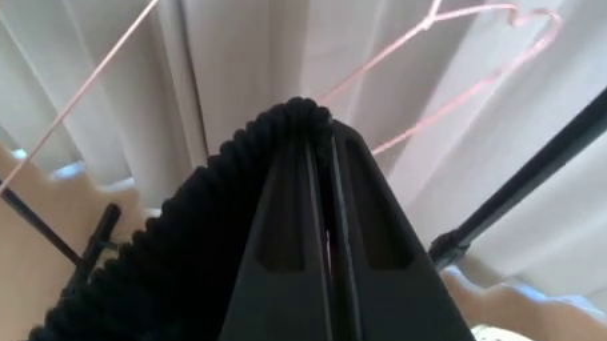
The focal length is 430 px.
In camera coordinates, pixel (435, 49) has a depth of 599 mm.
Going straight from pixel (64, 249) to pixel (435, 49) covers 1015 mm.
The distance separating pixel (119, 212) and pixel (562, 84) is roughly 1217 mm.
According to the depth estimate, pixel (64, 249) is 1106 mm from the camera.
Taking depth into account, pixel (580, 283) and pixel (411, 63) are 919 mm apart.
